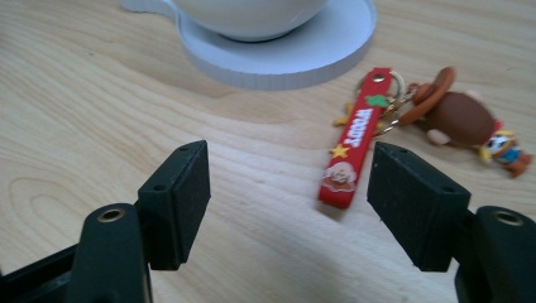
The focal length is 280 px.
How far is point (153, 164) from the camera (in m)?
0.168
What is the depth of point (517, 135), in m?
0.171
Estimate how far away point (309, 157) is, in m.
0.167
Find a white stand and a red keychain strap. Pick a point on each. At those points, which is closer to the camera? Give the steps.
White stand: at (296, 61), depth ≈ 19.6 cm
Red keychain strap: at (349, 153), depth ≈ 15.0 cm
Compare the depths: 15.0 < 19.6
Closer: red keychain strap
